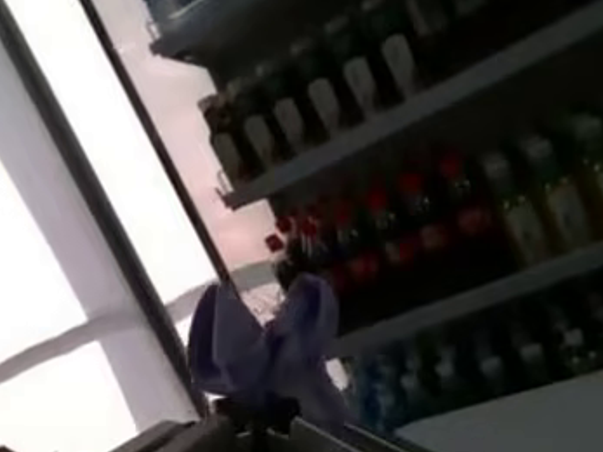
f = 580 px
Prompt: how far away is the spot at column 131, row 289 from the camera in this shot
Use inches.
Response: It's roughly 79.7 inches from the lens.

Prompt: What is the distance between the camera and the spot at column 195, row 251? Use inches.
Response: I'd estimate 75.7 inches.

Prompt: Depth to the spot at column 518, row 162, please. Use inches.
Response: It's 44.2 inches away.

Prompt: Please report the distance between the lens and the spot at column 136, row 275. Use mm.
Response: The camera is 2001 millimetres from the spot at column 136, row 275.

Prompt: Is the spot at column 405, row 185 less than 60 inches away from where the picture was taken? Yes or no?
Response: yes

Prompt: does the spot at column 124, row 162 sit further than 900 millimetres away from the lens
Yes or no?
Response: yes

